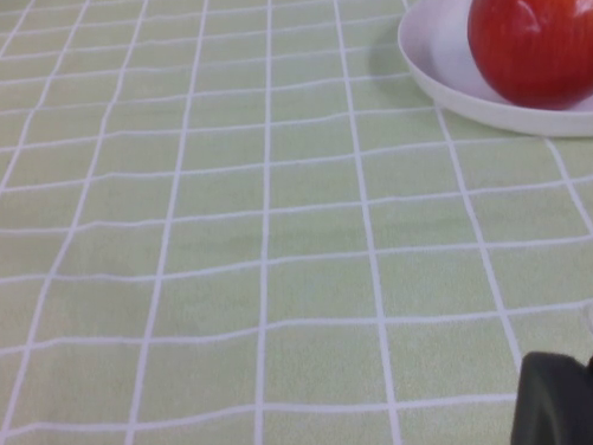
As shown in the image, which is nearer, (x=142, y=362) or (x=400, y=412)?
(x=400, y=412)

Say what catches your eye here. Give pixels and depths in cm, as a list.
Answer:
- white plate (446, 72): 41.7 cm

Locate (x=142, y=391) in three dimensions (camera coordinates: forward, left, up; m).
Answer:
(0.265, 0.057, -0.063)

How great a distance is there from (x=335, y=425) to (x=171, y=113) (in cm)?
23.6

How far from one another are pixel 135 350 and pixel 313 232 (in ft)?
0.312

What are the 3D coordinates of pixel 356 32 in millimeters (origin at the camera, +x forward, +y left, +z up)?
(472, -39, 123)

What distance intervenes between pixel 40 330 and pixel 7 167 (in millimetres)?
132

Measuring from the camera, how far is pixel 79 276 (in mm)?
318

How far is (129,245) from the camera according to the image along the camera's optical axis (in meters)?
0.331

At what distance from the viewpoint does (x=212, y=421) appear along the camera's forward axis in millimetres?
251

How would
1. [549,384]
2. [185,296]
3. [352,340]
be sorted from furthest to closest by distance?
[185,296], [352,340], [549,384]

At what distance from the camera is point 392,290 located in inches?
11.46

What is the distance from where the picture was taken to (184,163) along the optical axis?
0.378 meters

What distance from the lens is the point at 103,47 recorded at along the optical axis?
0.493 metres

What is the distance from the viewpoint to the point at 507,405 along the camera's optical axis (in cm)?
24.4

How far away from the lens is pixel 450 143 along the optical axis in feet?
1.197

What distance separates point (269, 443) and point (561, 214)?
0.166 metres

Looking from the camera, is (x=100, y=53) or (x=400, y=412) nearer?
(x=400, y=412)
